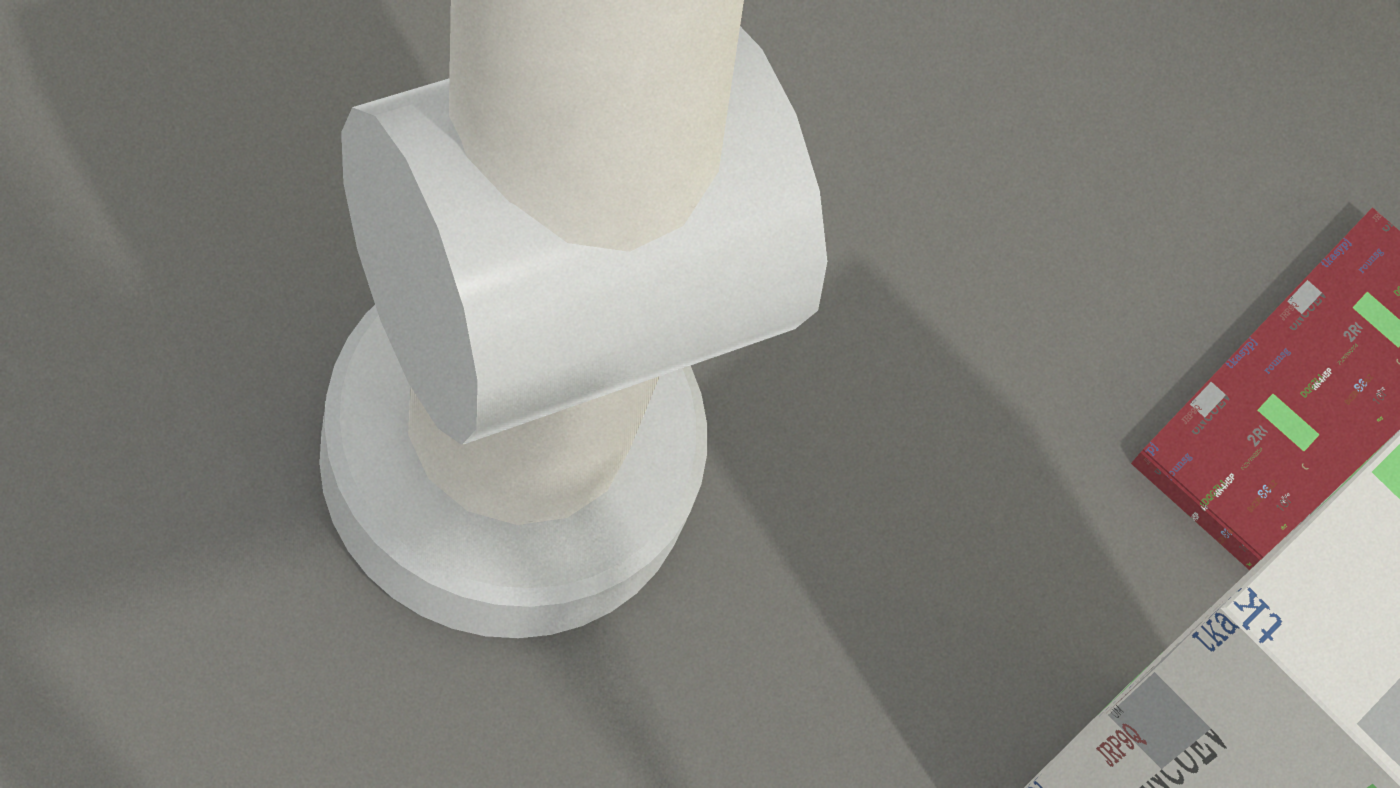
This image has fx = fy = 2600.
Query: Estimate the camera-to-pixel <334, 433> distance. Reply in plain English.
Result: Estimated at 73.5 centimetres.
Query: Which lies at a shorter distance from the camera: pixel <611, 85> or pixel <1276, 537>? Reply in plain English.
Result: Pixel <611, 85>, it seems.
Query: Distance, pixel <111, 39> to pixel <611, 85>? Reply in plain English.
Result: Somewhere around 31.1 centimetres.
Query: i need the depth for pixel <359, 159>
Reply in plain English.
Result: 62.8 centimetres.
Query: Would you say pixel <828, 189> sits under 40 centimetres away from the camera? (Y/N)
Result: N.
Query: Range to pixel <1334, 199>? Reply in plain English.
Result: Estimated at 87.2 centimetres.
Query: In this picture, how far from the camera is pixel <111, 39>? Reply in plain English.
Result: Around 81.1 centimetres.
